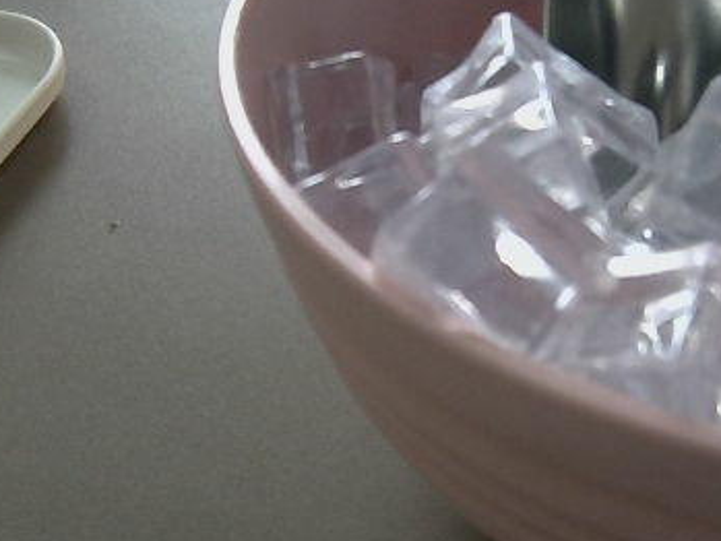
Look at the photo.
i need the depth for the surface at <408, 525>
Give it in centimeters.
20.9 centimetres
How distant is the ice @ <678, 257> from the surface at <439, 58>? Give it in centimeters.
9.3 centimetres
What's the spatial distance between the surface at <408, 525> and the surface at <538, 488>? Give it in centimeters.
10.2 centimetres
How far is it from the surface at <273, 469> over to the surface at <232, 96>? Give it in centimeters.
10.8 centimetres
